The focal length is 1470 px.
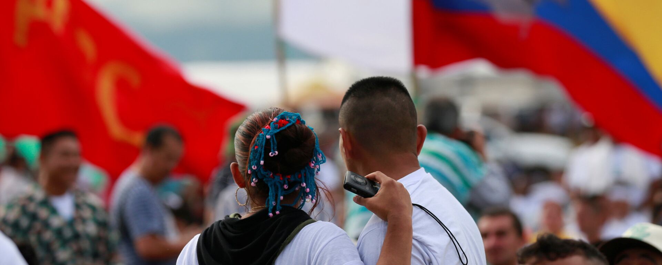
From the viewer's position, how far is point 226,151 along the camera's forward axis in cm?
1120

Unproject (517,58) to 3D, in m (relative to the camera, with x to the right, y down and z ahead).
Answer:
(1.67, -0.67, 13.17)

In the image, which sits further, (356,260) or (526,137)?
(526,137)

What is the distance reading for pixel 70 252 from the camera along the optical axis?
33.0 feet

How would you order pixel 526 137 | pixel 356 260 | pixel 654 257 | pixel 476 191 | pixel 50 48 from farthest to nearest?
pixel 526 137 → pixel 50 48 → pixel 476 191 → pixel 654 257 → pixel 356 260

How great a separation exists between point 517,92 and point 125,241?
61100 millimetres

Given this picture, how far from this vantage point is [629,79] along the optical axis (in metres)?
13.1

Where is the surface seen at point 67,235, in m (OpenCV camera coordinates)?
(-1.81, 0.70, 10.09)

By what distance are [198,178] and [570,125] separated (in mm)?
30360

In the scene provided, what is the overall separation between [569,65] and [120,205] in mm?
4681

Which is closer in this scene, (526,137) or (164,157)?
(164,157)

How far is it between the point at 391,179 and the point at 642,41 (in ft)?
29.1

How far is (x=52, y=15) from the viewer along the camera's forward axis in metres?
12.3

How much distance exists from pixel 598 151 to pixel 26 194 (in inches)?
375

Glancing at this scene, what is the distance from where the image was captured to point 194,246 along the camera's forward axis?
16.3 feet

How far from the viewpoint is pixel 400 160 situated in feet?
16.9

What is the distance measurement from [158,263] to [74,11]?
3.09m

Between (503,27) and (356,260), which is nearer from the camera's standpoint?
(356,260)

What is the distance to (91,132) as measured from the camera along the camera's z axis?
42.3 feet

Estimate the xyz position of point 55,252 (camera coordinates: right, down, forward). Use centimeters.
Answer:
(-186, 81, 995)

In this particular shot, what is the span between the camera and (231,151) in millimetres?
10289

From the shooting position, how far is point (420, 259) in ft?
15.2

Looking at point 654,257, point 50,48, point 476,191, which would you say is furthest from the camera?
point 50,48
